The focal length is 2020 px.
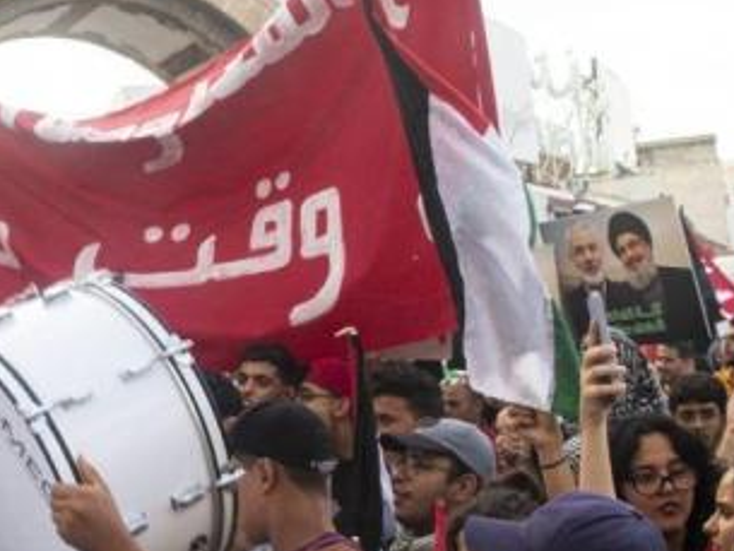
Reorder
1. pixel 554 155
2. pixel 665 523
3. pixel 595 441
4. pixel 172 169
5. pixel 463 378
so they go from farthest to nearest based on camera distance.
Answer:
pixel 554 155, pixel 463 378, pixel 172 169, pixel 665 523, pixel 595 441

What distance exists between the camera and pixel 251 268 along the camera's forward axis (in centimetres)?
606

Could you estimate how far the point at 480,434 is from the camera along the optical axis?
5460 millimetres

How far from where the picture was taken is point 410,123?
5481 mm

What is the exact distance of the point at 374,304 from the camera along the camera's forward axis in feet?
19.0

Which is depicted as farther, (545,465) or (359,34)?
(359,34)

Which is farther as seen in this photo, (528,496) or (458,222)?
(458,222)

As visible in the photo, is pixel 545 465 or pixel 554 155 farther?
pixel 554 155

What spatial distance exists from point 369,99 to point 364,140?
121mm

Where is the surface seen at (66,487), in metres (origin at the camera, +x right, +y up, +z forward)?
(-0.62, -0.43, 4.11)

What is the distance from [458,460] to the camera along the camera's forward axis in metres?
5.31

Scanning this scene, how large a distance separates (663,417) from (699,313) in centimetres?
447

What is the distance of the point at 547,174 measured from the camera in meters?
41.8

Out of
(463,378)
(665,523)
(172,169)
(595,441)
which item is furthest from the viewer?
(463,378)

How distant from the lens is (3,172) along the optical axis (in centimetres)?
657

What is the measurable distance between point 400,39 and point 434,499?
1432mm

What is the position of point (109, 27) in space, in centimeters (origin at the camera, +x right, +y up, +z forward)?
(-353, 341, 2763)

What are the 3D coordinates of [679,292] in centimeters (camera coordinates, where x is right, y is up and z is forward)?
(148, -8, 971)

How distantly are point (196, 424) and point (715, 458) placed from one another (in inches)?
83.8

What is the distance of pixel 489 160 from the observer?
5.33 meters

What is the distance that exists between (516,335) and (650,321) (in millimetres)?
4705

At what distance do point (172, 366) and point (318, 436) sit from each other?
0.41 metres

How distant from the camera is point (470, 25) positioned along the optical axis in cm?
588
